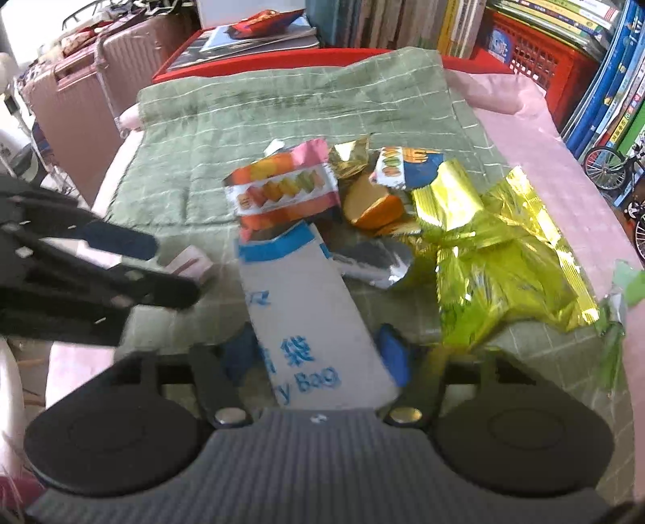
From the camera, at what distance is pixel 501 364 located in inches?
2.90

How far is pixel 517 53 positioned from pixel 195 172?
49.8 centimetres

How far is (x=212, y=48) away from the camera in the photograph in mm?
347

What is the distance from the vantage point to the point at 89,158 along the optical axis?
631mm

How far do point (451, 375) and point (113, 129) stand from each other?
2.682 feet

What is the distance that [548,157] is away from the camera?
10.69 inches

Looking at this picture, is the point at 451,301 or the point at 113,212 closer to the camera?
the point at 451,301

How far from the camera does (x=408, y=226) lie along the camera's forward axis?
0.588ft

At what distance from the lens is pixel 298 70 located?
29.9 centimetres

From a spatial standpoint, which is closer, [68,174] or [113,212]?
[113,212]

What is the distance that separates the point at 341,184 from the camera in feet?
0.696

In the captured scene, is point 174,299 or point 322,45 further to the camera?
point 322,45

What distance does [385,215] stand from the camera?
18.6cm

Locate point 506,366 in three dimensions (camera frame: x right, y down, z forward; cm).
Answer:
(5.5, 3.2, 7.2)

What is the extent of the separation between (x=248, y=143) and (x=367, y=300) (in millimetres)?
184

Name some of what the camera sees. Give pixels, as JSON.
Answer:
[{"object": "paper bag", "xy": [311, 314]}]

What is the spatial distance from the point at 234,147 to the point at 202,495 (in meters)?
0.274

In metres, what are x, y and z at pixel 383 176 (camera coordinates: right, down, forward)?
(0.044, -0.055, 0.195)
